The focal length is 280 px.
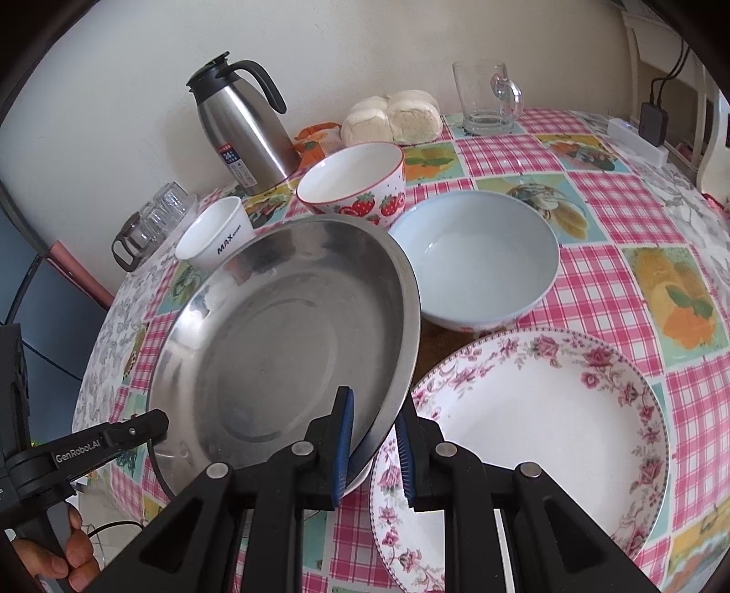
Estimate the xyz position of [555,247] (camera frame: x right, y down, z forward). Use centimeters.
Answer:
(11.6, -4.6, 14.4)

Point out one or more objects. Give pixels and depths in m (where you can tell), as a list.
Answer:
- checked table (593, 292): 0.167 m
- flowered plate (542, 424): 0.138 m
- strawberry bowl (360, 182): 0.293 m
- glass mug (488, 98)
- steel flask (241, 132): 0.344 m
- pale blue bowl (474, 269): 0.186 m

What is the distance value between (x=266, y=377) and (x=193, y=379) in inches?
3.39

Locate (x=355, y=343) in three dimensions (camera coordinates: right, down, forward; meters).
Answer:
(-0.009, 0.013, 0.170)

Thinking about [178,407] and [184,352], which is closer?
[178,407]

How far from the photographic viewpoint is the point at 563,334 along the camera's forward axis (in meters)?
0.137

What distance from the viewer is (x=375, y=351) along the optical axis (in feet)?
0.528

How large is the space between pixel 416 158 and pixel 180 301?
1.297 feet

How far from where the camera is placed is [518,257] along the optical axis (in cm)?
17.3

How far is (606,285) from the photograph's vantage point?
16.4 cm

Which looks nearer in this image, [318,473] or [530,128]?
[318,473]

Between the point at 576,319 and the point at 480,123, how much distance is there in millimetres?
332

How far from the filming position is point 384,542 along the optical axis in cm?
11.4

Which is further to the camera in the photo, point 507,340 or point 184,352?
point 184,352

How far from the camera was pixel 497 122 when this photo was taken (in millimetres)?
306

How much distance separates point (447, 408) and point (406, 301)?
73 millimetres

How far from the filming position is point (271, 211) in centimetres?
38.1

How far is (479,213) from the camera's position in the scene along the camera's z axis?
0.627 ft
